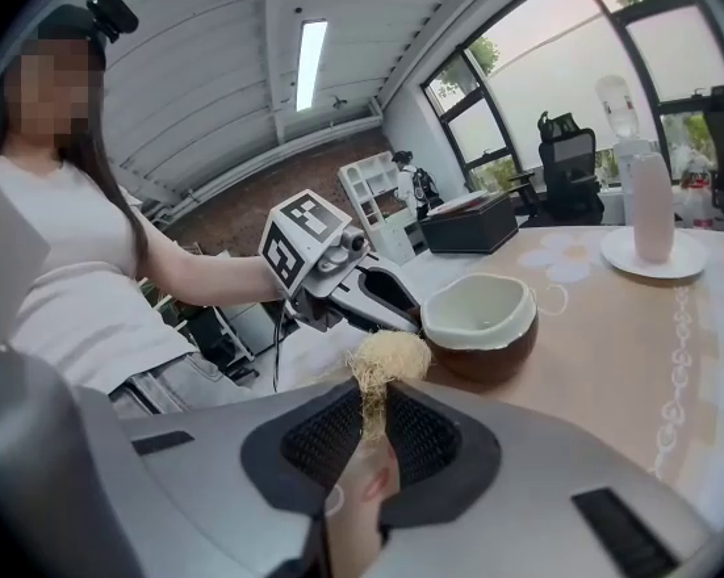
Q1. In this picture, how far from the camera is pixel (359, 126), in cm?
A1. around 272 cm

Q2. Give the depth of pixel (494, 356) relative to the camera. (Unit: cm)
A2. around 11 cm

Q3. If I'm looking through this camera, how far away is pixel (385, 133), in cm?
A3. around 305 cm

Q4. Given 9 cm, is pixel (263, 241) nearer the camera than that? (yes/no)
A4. no

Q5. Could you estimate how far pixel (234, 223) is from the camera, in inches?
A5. around 108 in

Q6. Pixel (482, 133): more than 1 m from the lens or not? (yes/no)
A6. yes

